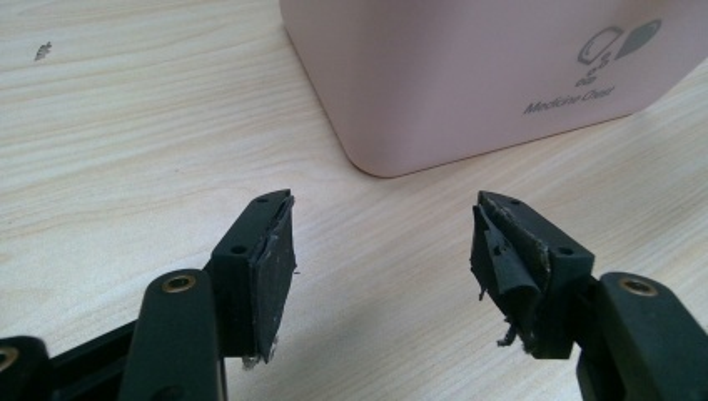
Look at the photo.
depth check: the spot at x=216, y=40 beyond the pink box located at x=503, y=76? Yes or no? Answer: yes
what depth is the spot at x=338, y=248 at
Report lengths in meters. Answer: 0.155 meters
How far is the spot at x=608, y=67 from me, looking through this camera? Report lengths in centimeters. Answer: 16.0 centimeters
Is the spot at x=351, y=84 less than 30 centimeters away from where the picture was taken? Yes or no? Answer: yes
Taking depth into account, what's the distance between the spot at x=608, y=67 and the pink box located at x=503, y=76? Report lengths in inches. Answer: 2.5 inches
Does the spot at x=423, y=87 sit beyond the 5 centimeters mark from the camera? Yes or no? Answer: yes
